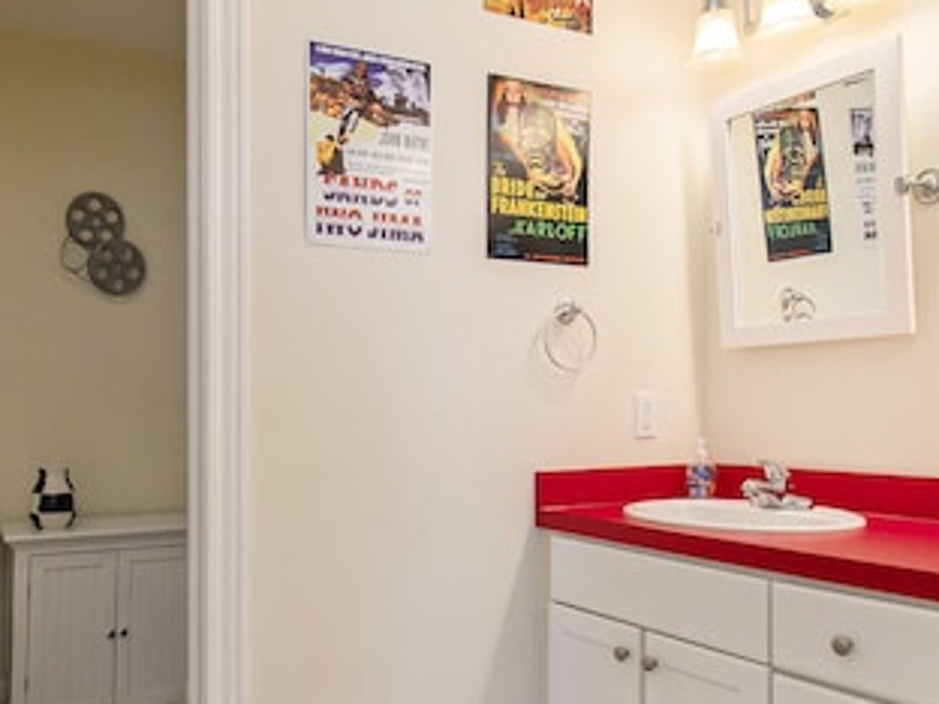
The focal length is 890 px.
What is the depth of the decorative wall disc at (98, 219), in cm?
323.7
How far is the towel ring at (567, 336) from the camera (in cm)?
216.2
